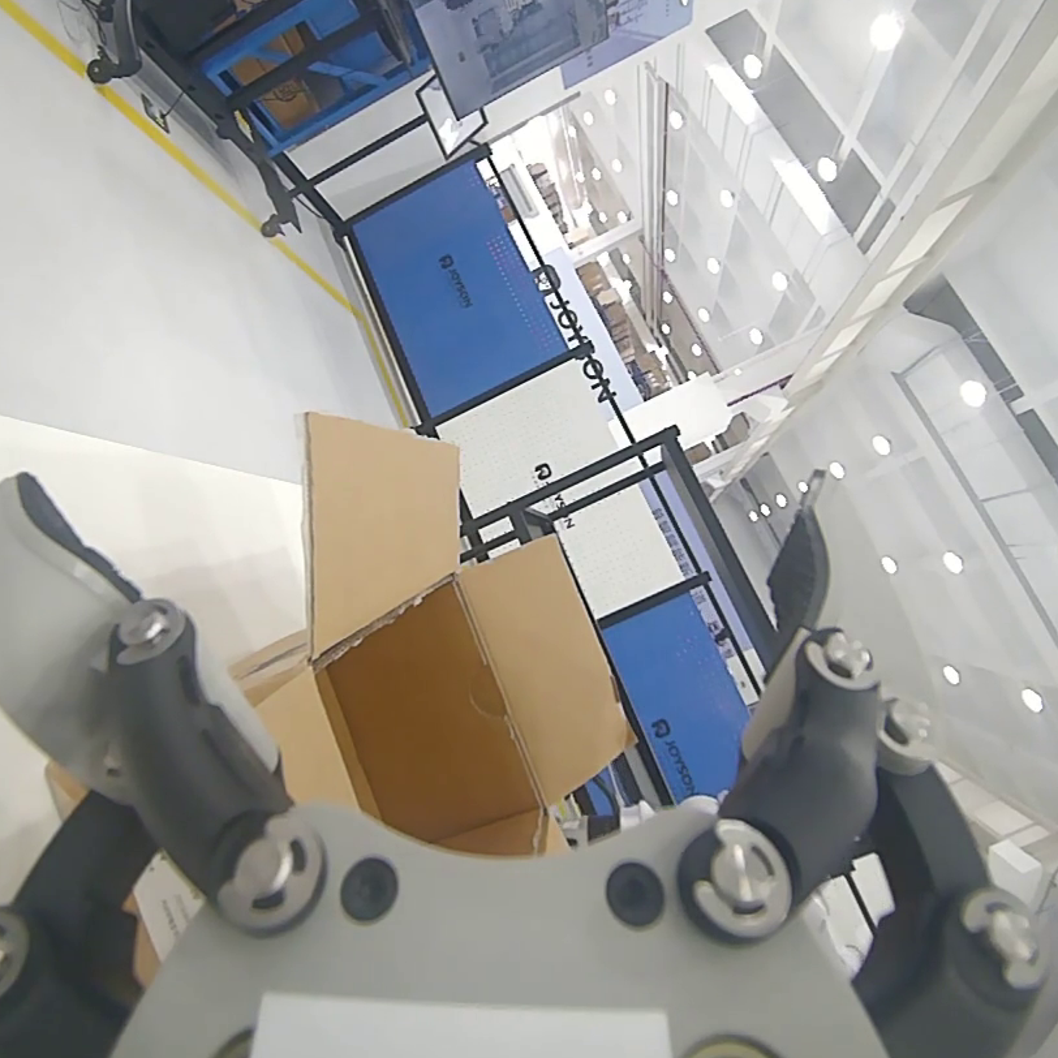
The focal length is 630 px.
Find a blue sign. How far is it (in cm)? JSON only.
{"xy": [451, 280], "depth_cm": 366.7}
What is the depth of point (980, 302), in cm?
471.0
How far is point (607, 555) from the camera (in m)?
3.20
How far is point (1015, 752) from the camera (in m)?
5.61
